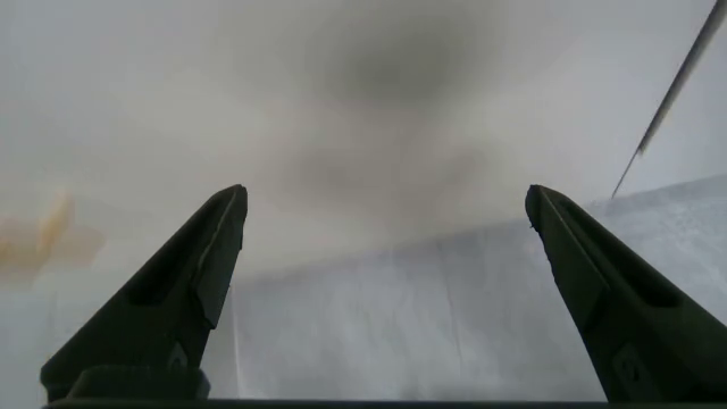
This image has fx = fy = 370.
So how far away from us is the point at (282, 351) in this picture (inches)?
Close to 31.9 in.
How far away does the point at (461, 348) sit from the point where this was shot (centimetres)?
Looks like 65.4 cm.
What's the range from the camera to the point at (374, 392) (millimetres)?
Depth: 716 mm.
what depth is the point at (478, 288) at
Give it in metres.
0.660 m from the camera.
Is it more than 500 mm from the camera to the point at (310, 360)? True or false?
true
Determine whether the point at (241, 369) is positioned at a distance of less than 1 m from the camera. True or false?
true
